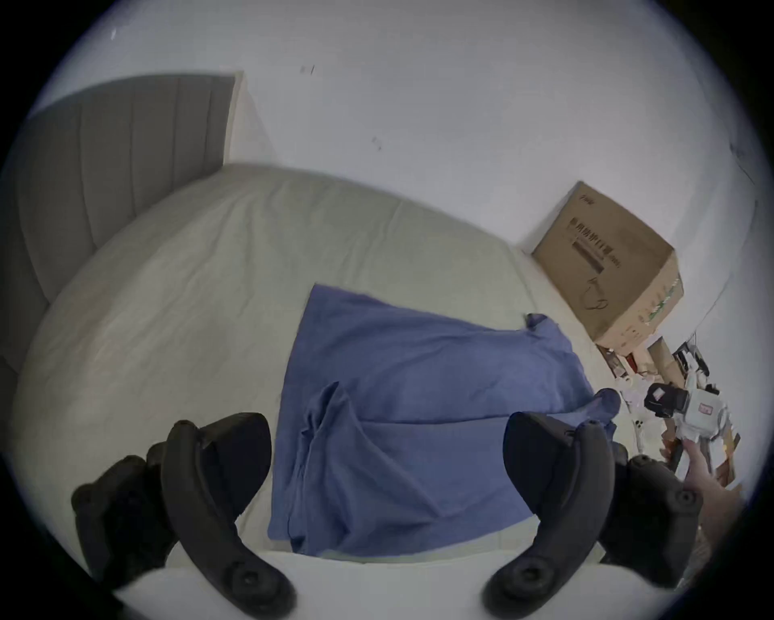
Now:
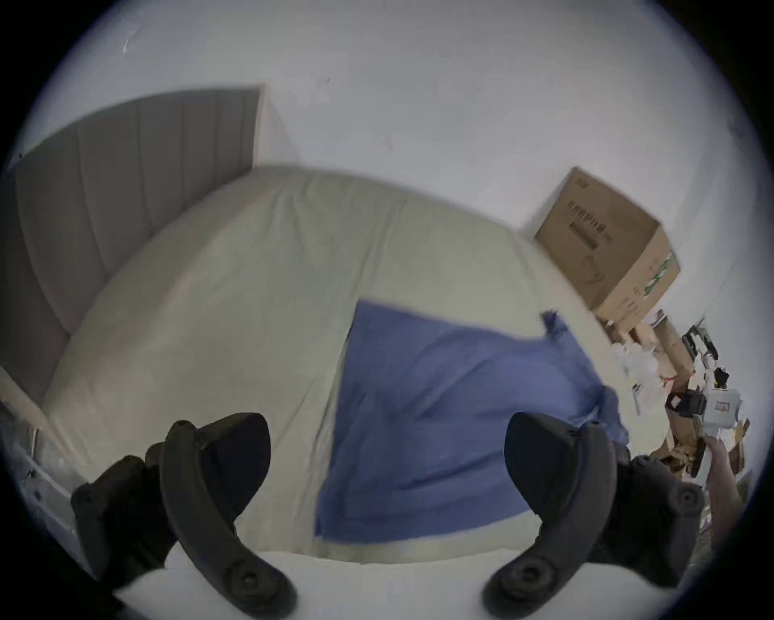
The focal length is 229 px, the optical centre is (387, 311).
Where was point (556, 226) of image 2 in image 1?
[556, 244]
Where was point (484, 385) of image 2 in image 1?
[492, 475]
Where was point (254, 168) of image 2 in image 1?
[225, 166]
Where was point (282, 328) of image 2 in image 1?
[209, 408]
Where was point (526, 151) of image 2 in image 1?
[530, 160]
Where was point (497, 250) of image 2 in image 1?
[498, 273]
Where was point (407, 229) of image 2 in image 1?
[394, 246]
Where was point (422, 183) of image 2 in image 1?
[412, 191]
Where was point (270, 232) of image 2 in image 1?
[216, 249]
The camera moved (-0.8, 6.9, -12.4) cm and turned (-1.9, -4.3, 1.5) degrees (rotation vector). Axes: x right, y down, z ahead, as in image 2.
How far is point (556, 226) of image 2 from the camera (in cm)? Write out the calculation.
In image 1: (556, 244)
Lens distortion: too large to triangulate
Estimated depth ≈ 94.1 cm
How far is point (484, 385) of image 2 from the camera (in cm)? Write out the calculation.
In image 1: (492, 475)
Lens distortion: too large to triangulate
Estimated depth ≈ 33.1 cm
